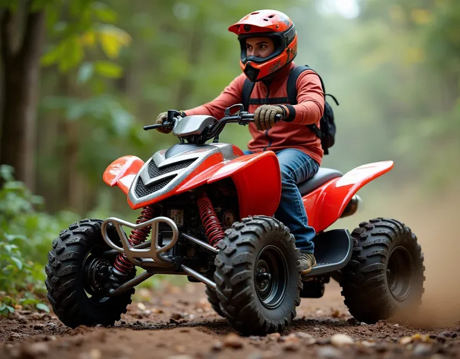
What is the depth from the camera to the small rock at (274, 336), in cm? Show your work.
Edges: (267, 336), (280, 336)
Real size parallel to the image plane ≈ 9.3 cm
Size in pixels = 280 − 267 = 13 px
Focal length ≈ 1180 px
Depth = focal length × real size / size in pixels = 1180 × 9.3 / 13 = 844.2 cm
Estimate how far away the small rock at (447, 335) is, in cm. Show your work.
Edges: (439, 333), (457, 335)
Real size parallel to the image plane ≈ 12.4 cm
Size in pixels = √((457 − 439)² + (335 − 333)²) = 18 px
Depth = focal length × real size / size in pixels = 1180 × 12.4 / 18 = 812.9 cm
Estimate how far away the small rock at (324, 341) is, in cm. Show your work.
Edges: (315, 342), (330, 340)
Real size parallel to the image plane ≈ 9.1 cm
Size in pixels = √((330 − 315)² + (342 − 340)²) = 15 px
Depth = focal length × real size / size in pixels = 1180 × 9.1 / 15 = 715.9 cm
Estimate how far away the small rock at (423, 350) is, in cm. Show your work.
Edges: (413, 349), (431, 349)
Real size parallel to the image plane ≈ 10.2 cm
Size in pixels = 431 − 413 = 18 px
Depth = focal length × real size / size in pixels = 1180 × 10.2 / 18 = 668.7 cm
